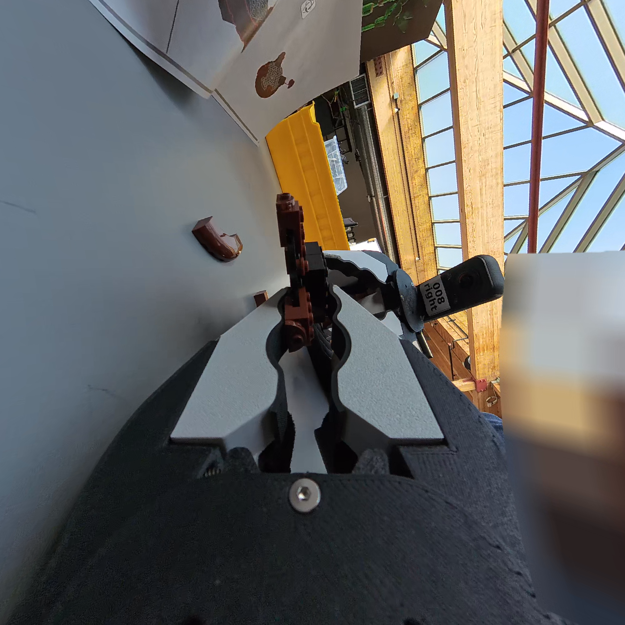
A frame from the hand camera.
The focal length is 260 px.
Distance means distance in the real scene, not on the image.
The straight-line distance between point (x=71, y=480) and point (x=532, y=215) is 5718 millimetres.
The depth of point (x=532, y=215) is 4214 millimetres.
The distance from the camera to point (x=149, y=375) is 100 millimetres.
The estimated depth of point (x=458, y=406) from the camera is 71 millimetres.
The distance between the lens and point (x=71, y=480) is 68 millimetres.
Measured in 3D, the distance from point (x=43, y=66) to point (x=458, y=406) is 172 millimetres.
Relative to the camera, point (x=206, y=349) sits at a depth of 91 millimetres.
